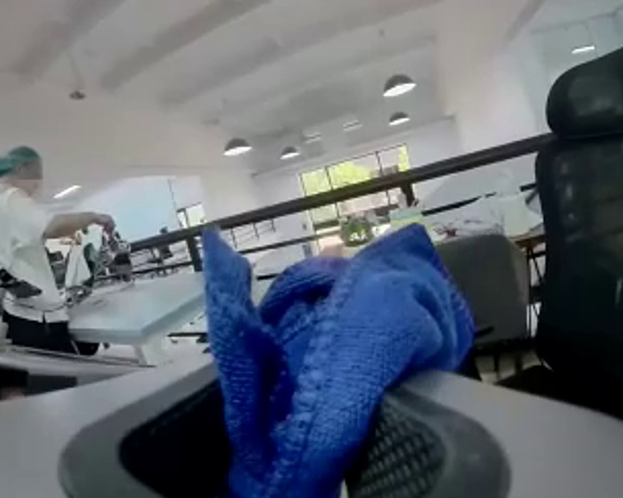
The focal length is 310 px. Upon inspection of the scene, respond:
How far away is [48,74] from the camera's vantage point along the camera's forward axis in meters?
2.958

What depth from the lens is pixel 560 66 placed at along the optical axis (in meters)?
2.953

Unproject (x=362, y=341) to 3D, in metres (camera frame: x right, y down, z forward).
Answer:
(0.014, 0.025, 0.084)

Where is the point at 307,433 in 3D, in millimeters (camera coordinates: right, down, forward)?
(-1, 51, 80)

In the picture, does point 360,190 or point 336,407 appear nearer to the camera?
point 336,407

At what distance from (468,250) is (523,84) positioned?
3664 millimetres

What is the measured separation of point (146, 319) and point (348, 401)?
1158mm

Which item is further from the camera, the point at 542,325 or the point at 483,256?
the point at 483,256

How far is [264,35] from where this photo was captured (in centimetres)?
396.9

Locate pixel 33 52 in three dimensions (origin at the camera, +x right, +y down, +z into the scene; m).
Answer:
(-3.324, -2.267, 2.386)

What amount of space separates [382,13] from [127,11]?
3687mm

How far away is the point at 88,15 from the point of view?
227.4 cm

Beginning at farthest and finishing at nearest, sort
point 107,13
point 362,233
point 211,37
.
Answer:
point 211,37 → point 107,13 → point 362,233

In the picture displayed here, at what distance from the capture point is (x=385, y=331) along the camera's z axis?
86 mm

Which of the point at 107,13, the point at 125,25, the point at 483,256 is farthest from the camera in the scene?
the point at 125,25

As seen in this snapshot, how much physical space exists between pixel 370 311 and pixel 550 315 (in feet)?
2.659

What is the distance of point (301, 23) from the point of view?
3.866 m

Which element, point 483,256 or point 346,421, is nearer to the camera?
point 346,421

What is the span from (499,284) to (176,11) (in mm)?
4283

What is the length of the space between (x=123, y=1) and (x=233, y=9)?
147.2 cm

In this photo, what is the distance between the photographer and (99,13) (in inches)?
90.65

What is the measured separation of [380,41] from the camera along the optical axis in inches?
184.71

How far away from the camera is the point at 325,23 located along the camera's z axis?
156.02 inches
